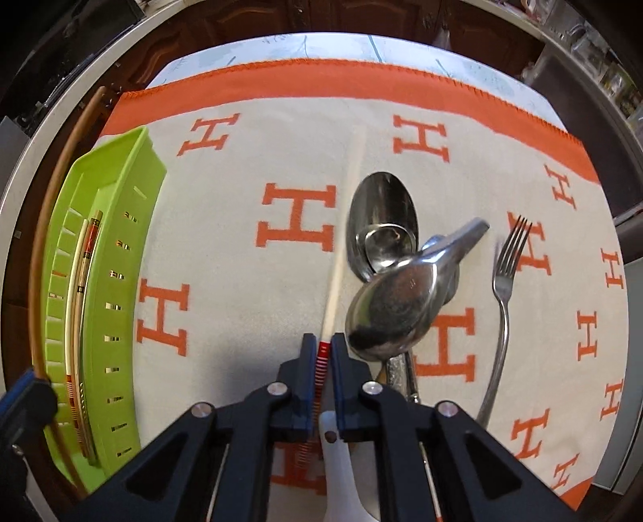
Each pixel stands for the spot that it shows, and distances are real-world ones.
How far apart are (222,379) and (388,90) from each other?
0.861 feet

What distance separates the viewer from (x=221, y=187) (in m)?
0.15

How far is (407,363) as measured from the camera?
118 mm

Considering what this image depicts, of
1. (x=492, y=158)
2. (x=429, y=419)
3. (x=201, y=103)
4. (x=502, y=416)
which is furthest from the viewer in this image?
(x=201, y=103)

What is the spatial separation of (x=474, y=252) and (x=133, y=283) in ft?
0.76

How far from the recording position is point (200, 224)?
0.15 meters

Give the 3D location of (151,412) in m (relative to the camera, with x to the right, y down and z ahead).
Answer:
(-0.117, 0.094, 0.120)

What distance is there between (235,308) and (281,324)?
0.03 metres

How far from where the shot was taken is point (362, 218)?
12.4cm

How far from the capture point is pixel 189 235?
14.6 centimetres

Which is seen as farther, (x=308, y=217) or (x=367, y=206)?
(x=308, y=217)

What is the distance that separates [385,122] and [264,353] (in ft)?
0.61

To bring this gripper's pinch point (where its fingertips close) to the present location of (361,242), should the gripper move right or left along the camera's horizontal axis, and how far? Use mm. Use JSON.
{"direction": "right", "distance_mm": 20}

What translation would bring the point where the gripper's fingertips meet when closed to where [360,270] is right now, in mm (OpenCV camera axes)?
(19, -40, 1)

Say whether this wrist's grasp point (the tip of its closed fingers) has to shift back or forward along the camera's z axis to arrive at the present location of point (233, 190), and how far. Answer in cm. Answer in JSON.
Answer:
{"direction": "forward", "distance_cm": 2.2}

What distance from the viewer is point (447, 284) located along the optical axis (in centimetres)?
11.3

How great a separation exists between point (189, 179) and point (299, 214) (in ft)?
0.31

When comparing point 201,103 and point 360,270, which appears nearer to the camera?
point 360,270

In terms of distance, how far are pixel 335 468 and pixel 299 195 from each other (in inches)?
6.25

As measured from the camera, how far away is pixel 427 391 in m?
0.12

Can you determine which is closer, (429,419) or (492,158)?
(429,419)

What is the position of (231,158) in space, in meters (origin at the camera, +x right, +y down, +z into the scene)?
(-0.067, -0.087, 0.158)

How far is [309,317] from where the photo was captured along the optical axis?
0.430ft

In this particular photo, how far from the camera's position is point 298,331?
0.13 meters

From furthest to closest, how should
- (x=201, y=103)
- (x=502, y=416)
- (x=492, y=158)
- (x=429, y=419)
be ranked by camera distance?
(x=201, y=103) > (x=492, y=158) > (x=502, y=416) > (x=429, y=419)

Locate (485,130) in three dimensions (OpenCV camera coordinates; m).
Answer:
(0.153, -0.136, 0.161)

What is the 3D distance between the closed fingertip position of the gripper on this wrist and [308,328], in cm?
1.2
